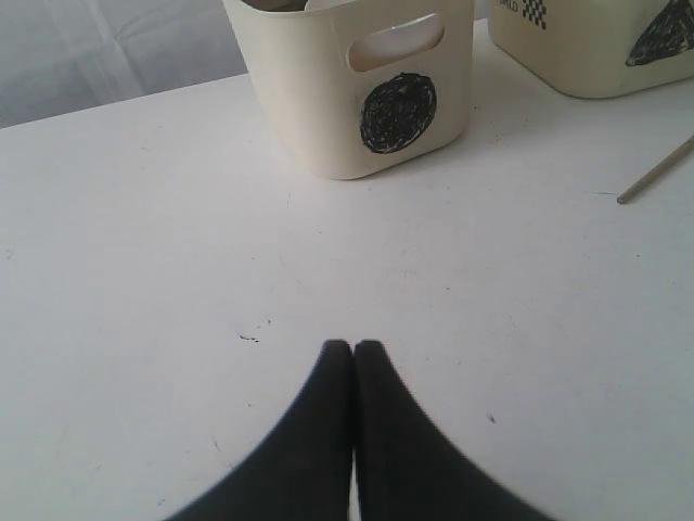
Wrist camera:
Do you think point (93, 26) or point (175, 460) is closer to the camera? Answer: Point (175, 460).
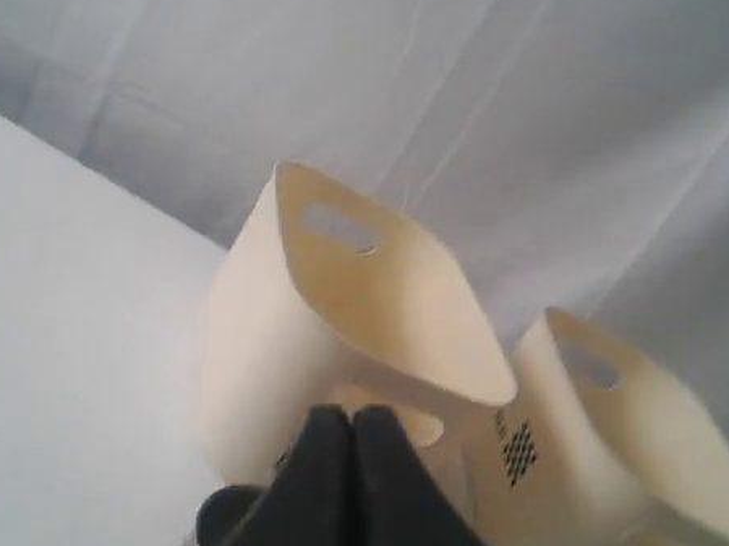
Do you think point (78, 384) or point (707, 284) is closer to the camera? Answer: Point (78, 384).
